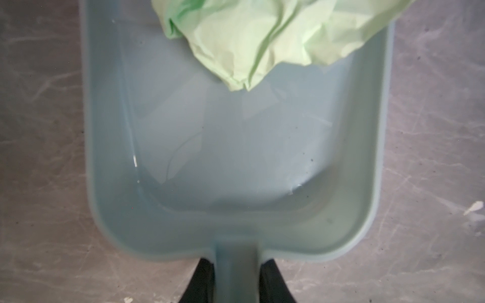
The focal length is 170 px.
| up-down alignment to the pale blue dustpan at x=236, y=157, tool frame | up 4 centimetres |
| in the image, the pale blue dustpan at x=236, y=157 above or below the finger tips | above |
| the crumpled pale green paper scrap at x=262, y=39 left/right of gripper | right |
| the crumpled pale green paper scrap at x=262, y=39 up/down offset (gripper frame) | up 9 centimetres |
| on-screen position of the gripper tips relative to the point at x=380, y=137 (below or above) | below |
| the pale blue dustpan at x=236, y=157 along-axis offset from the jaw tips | 2 centimetres |
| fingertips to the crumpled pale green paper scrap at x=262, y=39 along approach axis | 1 centimetre |
